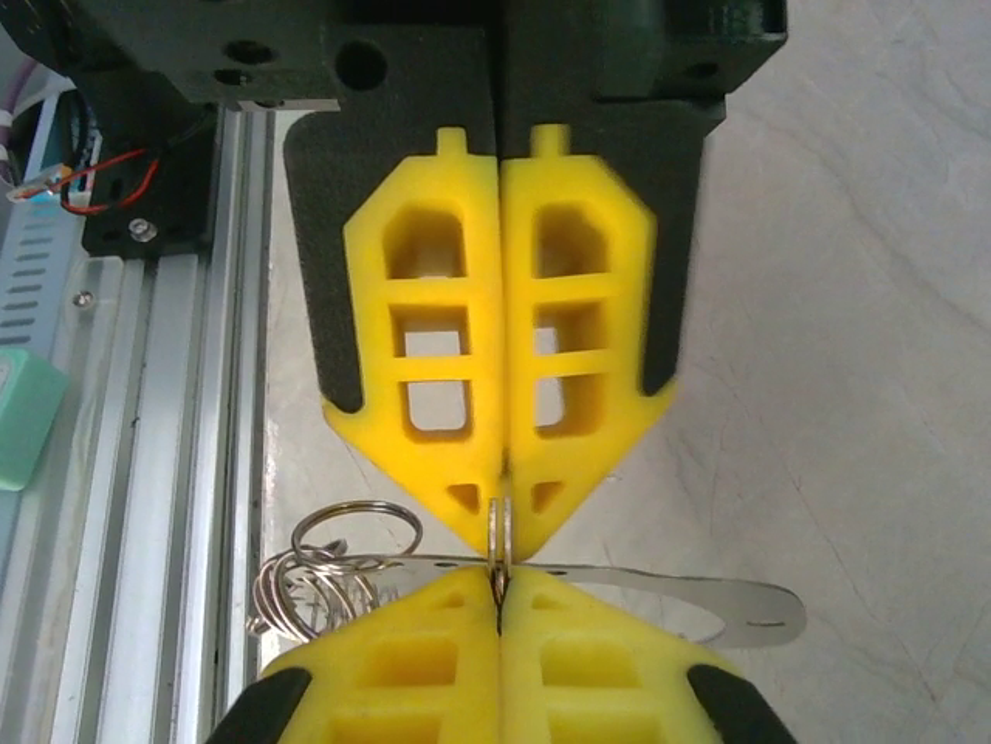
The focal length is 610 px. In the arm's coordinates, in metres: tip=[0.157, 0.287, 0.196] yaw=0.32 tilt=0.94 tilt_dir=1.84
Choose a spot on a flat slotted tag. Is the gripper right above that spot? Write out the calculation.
Flat slotted tag: at (728, 608)
Where the gripper would land: (470, 661)
Error right in the picture ≈ 0.113 m
Error up in the picture ≈ 0.019 m
Picture right, in the arm's axes = (cos(yaw), sin(yaw)) = (cos(0.32), sin(0.32)) = (0.949, 0.315)
Picture up, in the arm's axes = (-sin(yaw), cos(yaw)) = (-0.315, 0.949)
Move = error right * picture right + error up * picture up = 0.113 * (0.949, 0.315) + 0.019 * (-0.315, 0.949) = (0.101, 0.054) m
New position = tip + move = (0.157, 0.287) + (0.101, 0.054) = (0.258, 0.341) m
Length of the move = sqrt(0.101^2 + 0.054^2) = 0.115 m
Lined up (within 0.02 m)? 0.115 >= 0.02, so no
